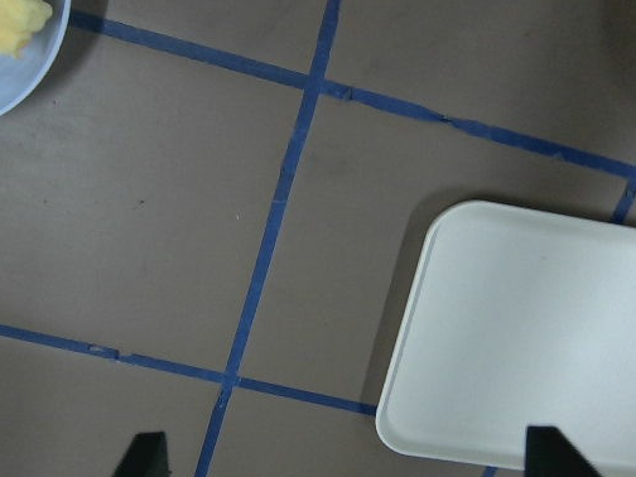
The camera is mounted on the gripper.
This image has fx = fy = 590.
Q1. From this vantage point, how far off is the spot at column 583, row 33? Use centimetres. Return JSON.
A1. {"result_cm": 37.8}

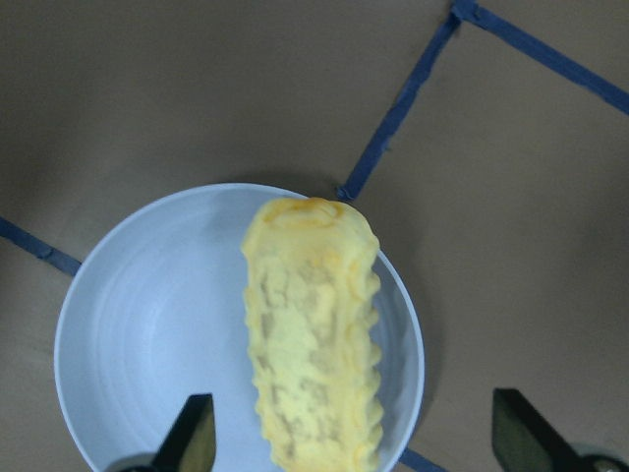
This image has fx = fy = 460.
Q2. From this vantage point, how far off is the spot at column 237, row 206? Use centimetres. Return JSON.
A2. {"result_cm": 24.9}

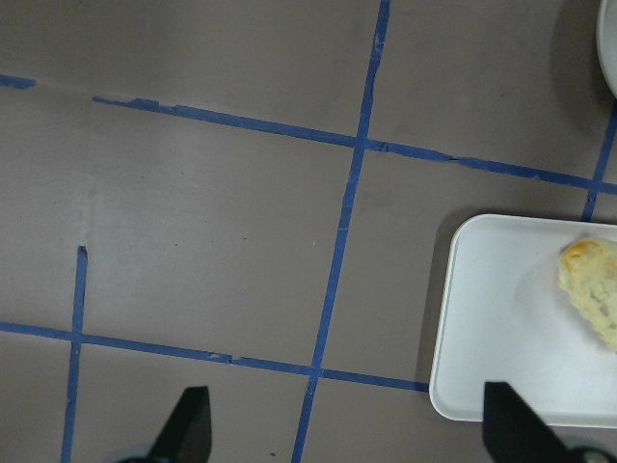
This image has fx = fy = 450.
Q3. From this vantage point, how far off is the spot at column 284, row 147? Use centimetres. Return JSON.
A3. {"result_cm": 42.1}

